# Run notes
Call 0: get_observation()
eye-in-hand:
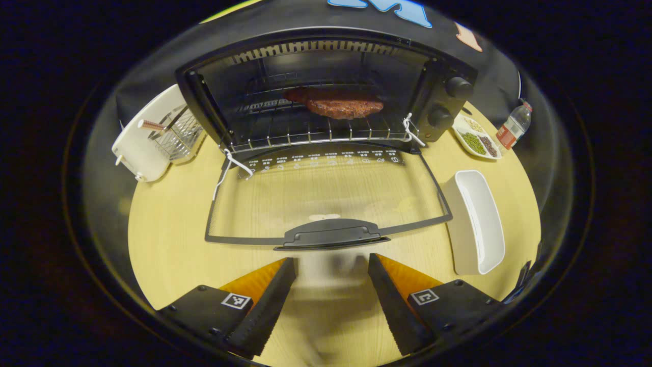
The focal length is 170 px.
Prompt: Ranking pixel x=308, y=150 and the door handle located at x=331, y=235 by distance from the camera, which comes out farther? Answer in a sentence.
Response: It's pixel x=308, y=150.

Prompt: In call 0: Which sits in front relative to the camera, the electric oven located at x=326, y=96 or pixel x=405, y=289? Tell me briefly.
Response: Pixel x=405, y=289, by the look of it.

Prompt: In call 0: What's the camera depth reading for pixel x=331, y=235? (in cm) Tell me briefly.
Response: Somewhere near 15.3 cm.

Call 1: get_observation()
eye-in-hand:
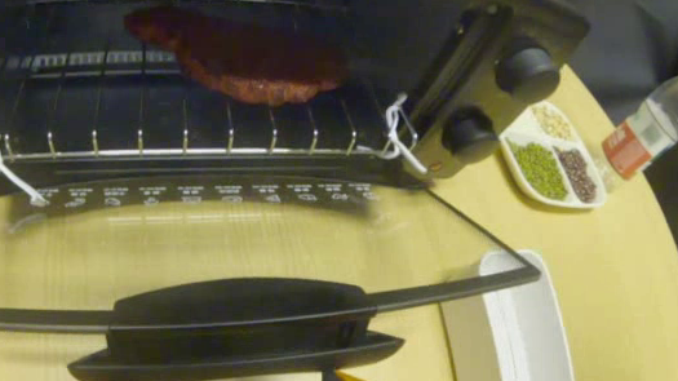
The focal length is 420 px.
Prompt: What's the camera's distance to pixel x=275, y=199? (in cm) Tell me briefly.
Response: About 25.2 cm from the camera.

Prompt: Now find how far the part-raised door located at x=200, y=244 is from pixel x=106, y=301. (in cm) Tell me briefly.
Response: About 6.4 cm, straight-line.

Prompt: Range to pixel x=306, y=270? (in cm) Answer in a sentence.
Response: The camera is 23.4 cm from pixel x=306, y=270.

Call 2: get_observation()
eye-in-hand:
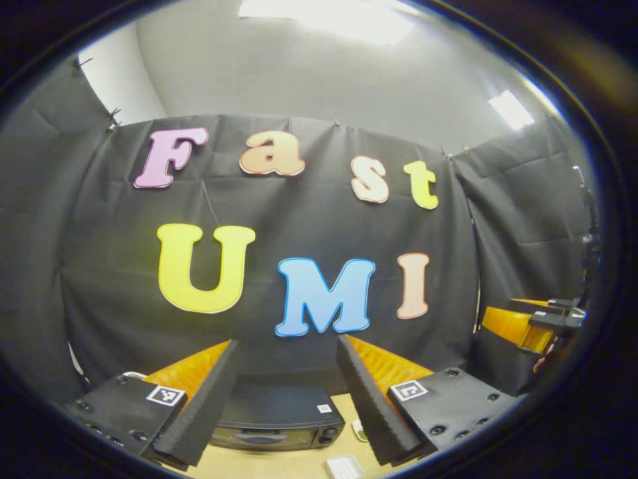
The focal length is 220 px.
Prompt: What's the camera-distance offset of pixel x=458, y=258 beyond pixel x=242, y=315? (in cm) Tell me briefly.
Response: By about 17.4 cm.

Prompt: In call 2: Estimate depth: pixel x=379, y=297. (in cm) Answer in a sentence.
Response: The camera is 70.0 cm from pixel x=379, y=297.

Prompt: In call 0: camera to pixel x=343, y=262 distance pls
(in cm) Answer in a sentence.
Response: I'd estimate 15.5 cm.

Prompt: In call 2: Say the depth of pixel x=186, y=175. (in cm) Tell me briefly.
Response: Somewhere near 56.5 cm.

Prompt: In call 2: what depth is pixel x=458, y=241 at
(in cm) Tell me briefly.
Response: Looks like 76.1 cm.

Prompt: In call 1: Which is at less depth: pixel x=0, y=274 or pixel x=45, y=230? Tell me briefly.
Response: Should be pixel x=0, y=274.

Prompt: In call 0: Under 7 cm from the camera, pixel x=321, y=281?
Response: No

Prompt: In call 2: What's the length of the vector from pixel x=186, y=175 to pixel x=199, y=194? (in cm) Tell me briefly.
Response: 9.9 cm

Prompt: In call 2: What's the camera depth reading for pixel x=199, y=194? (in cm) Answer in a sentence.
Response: The depth is 57.3 cm.

